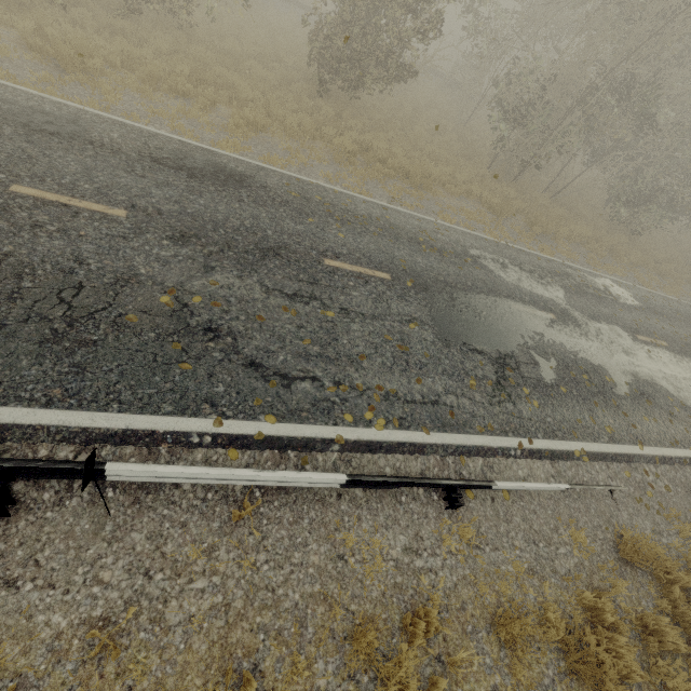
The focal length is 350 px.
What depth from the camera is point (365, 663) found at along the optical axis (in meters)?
3.46

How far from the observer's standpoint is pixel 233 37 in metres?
15.3

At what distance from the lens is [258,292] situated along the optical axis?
5.76 m

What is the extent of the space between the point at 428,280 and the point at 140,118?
795 cm

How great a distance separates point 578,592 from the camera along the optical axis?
187 inches

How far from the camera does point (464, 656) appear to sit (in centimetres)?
347

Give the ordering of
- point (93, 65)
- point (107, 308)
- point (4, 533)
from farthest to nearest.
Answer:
1. point (93, 65)
2. point (107, 308)
3. point (4, 533)

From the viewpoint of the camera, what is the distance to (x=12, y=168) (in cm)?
544

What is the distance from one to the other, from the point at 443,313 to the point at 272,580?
5668mm

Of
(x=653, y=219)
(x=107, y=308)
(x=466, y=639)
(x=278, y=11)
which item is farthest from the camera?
(x=278, y=11)

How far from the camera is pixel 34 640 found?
278 cm

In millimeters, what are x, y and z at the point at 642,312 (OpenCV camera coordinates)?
(10358, -1147, 12031)

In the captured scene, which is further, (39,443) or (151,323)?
(151,323)

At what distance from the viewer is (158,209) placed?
609 centimetres

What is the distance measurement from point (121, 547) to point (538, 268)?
40.3ft

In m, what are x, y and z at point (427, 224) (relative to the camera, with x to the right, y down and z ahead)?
(2.41, -3.58, 10.20)

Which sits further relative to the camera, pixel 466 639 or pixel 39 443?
pixel 466 639

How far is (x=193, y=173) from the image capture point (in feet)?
23.9

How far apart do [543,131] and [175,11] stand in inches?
599

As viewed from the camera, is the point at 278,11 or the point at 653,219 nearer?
the point at 653,219

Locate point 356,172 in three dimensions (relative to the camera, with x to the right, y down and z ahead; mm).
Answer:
(356, -5435, 10836)

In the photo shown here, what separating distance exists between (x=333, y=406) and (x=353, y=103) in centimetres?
1571

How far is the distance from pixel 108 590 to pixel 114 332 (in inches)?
112
